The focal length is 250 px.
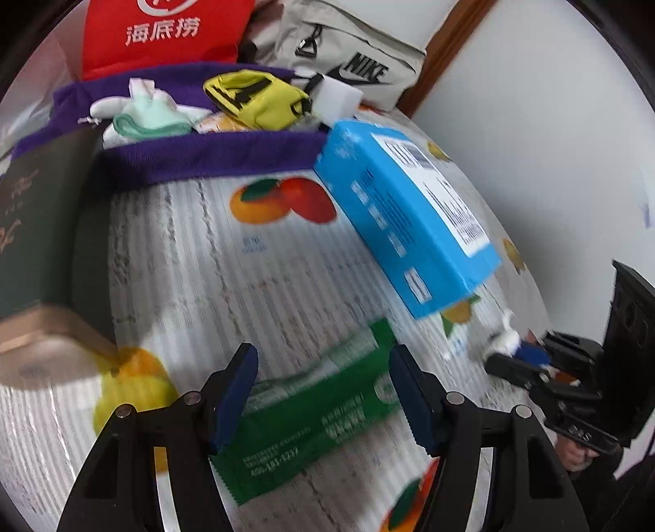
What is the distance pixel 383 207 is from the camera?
0.523ft

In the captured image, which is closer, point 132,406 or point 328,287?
point 132,406

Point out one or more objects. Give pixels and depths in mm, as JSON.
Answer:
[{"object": "white block", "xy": [339, 95], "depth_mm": 201}, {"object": "green wipes packet", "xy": [310, 421], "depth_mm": 110}, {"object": "yellow pouch", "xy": [254, 98], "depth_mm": 153}, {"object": "purple cloth tray", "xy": [213, 151], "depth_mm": 143}]

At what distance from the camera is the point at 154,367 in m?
0.097

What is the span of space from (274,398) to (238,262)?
7.9cm

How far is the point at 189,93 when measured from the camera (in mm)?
203

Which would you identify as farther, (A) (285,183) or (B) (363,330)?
(A) (285,183)

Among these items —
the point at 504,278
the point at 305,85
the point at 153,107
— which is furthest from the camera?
the point at 504,278

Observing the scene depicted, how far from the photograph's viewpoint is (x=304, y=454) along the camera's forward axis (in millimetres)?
102

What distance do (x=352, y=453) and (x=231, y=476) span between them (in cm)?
6.5

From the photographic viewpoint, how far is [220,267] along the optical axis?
136 millimetres

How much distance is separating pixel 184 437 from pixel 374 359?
0.364 feet

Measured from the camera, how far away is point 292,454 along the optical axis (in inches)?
3.91

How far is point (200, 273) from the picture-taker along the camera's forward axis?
0.423 feet

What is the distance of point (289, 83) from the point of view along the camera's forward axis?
0.200m

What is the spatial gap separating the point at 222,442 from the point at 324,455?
0.220 ft

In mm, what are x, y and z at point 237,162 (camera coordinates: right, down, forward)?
(-63, -89, 161)

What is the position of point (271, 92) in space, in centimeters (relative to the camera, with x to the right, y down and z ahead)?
(-4.2, -15.5, 15.7)
